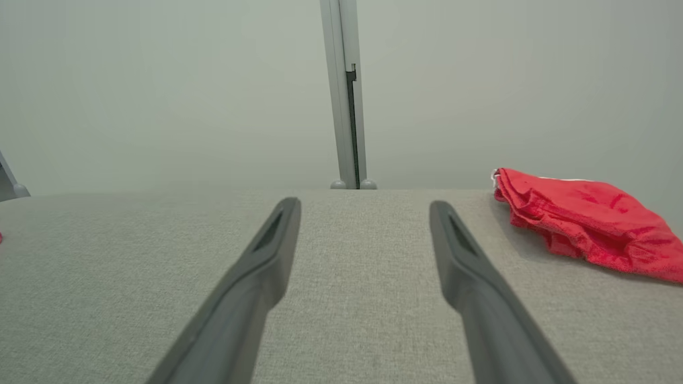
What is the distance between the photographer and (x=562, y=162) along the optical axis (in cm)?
64.1

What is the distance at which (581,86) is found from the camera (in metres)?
0.571

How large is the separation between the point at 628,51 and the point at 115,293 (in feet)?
2.689

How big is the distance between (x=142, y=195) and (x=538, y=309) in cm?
55.6

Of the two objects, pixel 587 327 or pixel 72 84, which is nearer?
pixel 587 327

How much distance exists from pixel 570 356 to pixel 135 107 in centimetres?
91.1

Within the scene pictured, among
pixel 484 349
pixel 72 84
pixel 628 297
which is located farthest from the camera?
pixel 72 84

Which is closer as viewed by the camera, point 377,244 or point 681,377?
point 681,377

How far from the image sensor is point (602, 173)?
2.075ft

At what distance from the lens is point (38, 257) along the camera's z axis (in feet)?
1.226

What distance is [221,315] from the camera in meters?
0.068

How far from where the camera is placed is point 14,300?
309 millimetres

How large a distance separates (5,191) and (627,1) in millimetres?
2328

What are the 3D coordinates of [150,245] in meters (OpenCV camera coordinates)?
(-0.206, 0.057, 0.370)

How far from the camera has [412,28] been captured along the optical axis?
1.938 feet

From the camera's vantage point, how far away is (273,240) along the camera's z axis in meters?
0.089

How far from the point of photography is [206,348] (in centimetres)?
6.2

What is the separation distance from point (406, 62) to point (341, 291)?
496 mm

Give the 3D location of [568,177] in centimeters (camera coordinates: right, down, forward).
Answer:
(47.8, -3.2, 65.1)

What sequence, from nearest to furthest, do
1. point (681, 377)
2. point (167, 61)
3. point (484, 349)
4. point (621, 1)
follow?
1. point (484, 349)
2. point (681, 377)
3. point (621, 1)
4. point (167, 61)

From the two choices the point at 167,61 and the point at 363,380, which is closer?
the point at 363,380

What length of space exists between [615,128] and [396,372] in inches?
26.45

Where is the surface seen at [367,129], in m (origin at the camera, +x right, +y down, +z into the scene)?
(0.055, -0.135, 0.700)
